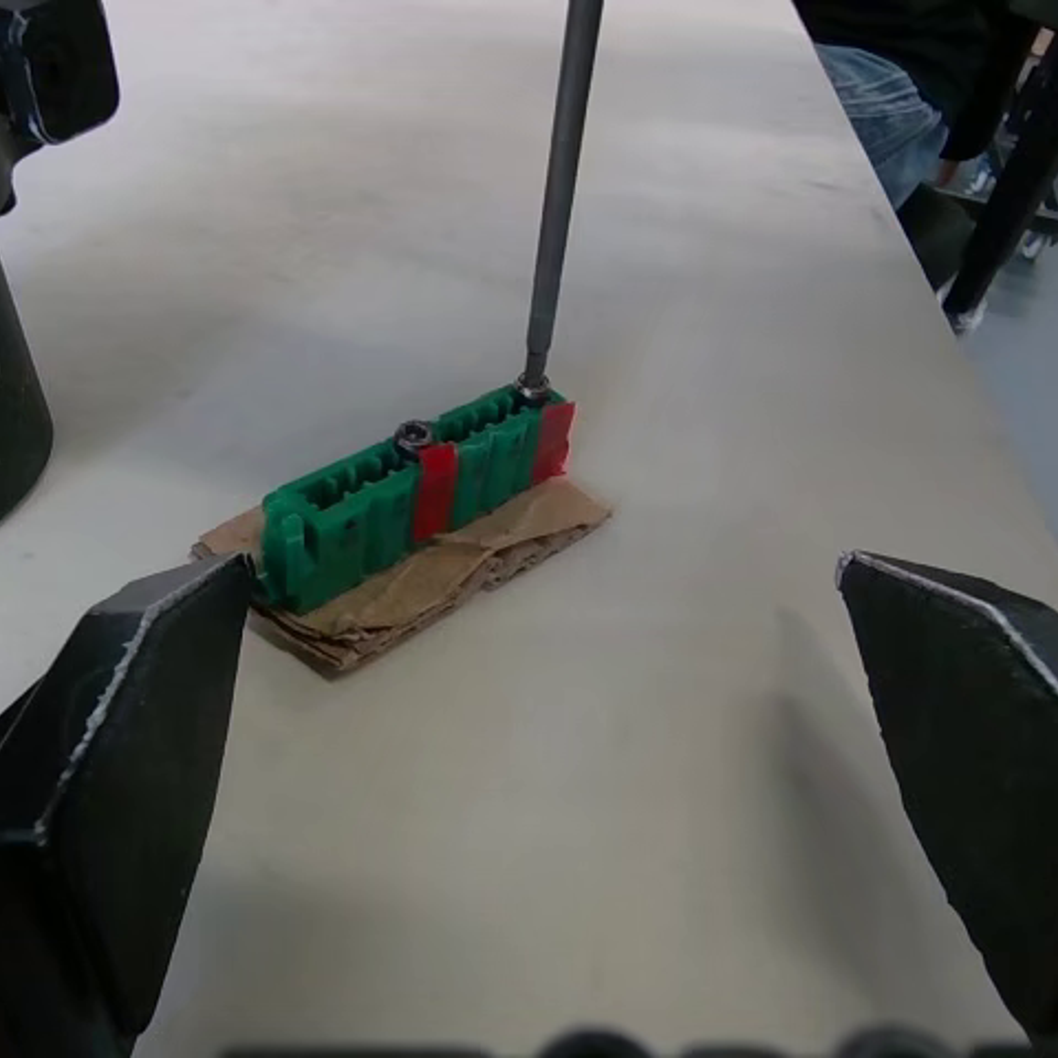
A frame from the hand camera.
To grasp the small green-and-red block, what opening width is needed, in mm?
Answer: 13 millimeters.
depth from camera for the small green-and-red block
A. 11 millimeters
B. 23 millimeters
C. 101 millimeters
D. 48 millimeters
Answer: C. 101 millimeters
